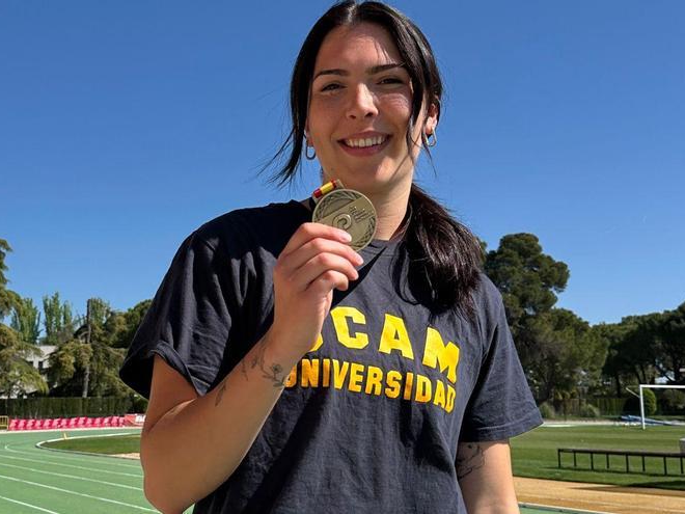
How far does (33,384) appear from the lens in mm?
53408

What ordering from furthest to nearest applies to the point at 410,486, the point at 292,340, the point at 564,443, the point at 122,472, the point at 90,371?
the point at 90,371 → the point at 564,443 → the point at 122,472 → the point at 410,486 → the point at 292,340

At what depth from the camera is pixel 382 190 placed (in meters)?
1.74

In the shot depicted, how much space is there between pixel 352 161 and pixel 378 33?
294 millimetres

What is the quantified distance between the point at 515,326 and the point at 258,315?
66.6m

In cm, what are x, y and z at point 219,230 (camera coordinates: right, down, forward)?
(-24, -5, 161)

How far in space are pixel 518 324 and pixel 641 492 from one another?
172 ft

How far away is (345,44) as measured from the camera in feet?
5.64

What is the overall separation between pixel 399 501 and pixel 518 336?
6685cm

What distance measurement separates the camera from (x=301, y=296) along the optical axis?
48.9 inches

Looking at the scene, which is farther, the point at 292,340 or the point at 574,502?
the point at 574,502

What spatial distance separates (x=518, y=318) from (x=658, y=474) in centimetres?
4800

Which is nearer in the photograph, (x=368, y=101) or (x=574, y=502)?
(x=368, y=101)

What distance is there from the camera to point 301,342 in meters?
1.29

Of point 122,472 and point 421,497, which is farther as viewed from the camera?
point 122,472

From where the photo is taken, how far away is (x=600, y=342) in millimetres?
67626

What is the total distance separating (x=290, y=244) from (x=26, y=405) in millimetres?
57637

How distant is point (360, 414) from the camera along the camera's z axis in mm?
1525

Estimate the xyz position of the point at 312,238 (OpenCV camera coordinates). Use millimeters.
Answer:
(-45, -28, 1230)

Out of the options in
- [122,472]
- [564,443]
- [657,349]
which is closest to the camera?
[122,472]

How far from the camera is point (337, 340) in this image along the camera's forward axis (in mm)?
1546

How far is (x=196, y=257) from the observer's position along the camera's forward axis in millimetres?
1545

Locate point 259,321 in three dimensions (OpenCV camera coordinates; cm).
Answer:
(-16, 12, 155)
